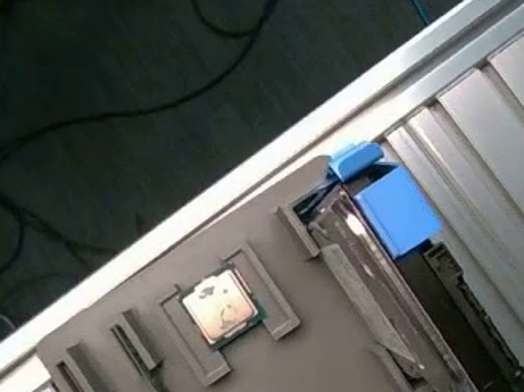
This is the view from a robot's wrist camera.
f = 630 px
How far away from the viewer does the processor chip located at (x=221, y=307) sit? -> around 35.2 cm
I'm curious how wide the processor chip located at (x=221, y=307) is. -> around 3.5 cm
